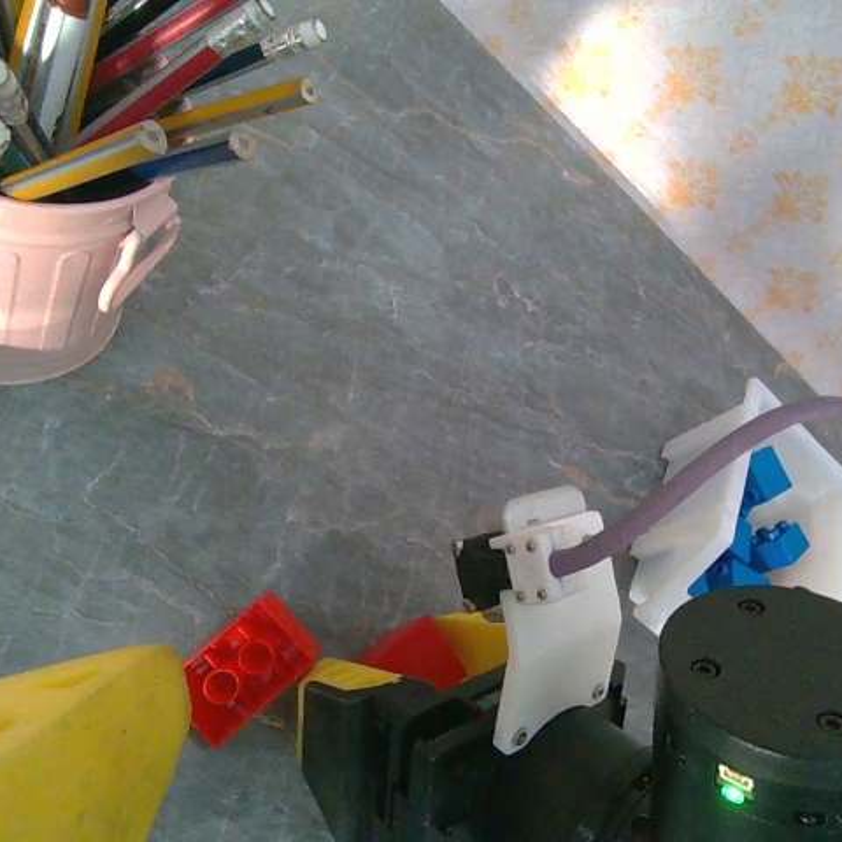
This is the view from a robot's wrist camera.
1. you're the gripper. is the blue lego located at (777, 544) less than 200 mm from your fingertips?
No
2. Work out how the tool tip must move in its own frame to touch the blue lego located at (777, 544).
Right by 171 mm / down by 200 mm / forward by 309 mm
